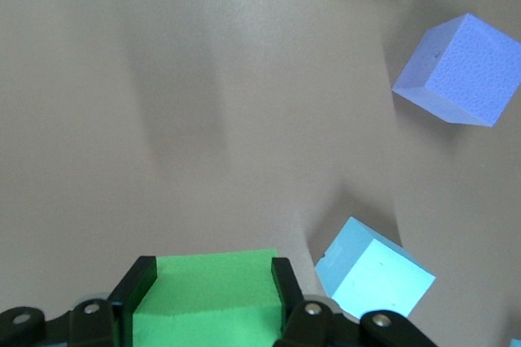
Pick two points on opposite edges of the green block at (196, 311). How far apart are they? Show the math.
Actual span ≈ 5.1 cm
Edges: (136, 311), (280, 311)
Span in the image = 280 - 136 = 144 px
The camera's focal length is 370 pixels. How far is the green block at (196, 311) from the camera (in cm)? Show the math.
Distance = focal length * actual span / span in the image = 370 * 5.1 / 144 = 13.1 cm
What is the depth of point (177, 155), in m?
0.337
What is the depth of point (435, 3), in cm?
31.8
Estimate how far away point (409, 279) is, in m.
0.286
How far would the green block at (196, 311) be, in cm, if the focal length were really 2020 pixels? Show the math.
Distance = focal length * actual span / span in the image = 2020 * 5.1 / 144 = 71.5 cm
